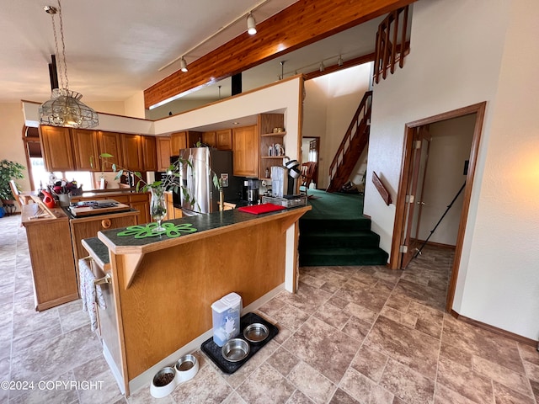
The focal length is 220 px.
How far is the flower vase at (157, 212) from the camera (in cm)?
148.3
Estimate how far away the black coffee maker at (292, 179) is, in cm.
245.1
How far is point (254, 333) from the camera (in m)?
2.133
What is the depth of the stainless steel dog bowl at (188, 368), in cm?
175.3
